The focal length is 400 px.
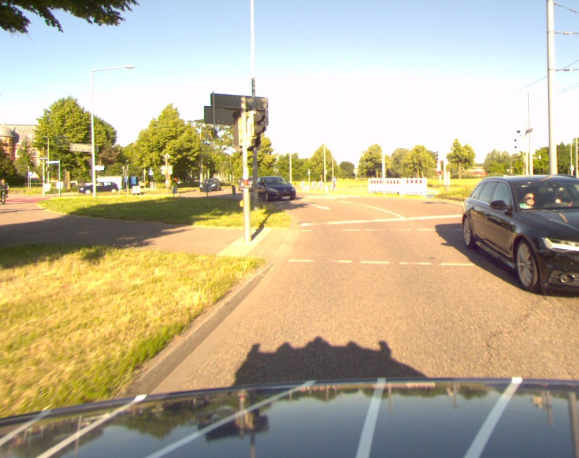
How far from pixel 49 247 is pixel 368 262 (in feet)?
27.0

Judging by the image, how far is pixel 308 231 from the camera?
12284 mm

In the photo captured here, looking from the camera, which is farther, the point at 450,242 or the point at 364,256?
the point at 450,242

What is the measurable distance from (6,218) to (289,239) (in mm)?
14560

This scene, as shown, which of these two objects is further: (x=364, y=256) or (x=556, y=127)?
(x=556, y=127)

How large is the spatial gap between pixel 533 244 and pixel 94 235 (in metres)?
12.6

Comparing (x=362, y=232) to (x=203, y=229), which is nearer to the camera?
(x=362, y=232)

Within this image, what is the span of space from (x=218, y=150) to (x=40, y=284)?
71407 mm

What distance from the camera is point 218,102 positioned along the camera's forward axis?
16.4m

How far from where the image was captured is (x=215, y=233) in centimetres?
1291

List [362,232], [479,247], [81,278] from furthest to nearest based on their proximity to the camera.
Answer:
1. [362,232]
2. [81,278]
3. [479,247]

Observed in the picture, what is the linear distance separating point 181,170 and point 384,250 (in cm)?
7101

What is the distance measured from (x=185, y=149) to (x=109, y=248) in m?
52.0

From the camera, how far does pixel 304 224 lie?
14067 mm

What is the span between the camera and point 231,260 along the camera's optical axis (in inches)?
320

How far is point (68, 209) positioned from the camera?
892 inches

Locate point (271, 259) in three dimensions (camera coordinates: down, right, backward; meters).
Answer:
(0.59, -0.25, -8.62)

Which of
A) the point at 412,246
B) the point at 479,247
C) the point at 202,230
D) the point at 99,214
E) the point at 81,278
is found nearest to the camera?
the point at 479,247

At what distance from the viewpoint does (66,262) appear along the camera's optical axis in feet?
30.2

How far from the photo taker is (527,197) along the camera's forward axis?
6263mm

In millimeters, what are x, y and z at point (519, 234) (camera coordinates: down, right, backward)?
(109, 3159, -4983)

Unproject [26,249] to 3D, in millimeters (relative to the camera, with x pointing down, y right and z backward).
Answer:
(373, -5846, -11175)

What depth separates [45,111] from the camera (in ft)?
184
